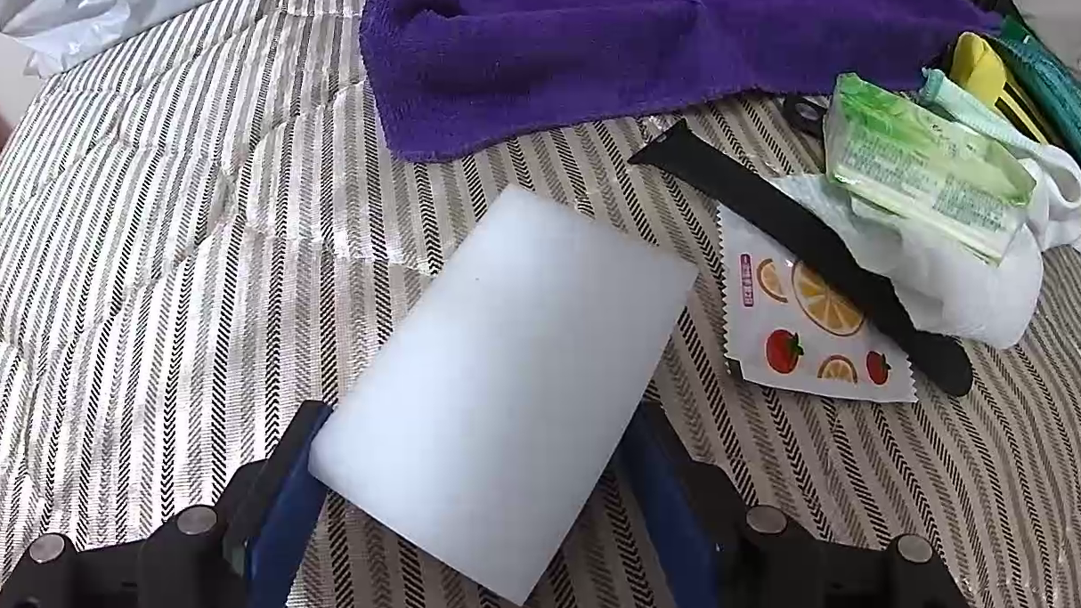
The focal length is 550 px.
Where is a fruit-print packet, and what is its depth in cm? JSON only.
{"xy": [810, 331], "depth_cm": 13.1}
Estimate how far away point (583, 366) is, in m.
0.093
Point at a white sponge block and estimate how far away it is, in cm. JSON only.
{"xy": [507, 411], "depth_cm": 9.0}
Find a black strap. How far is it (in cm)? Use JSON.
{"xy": [801, 242], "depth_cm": 14.4}
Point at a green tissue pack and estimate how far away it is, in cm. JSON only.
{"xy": [926, 171], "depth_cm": 11.9}
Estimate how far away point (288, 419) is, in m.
0.128
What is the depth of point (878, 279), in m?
0.129
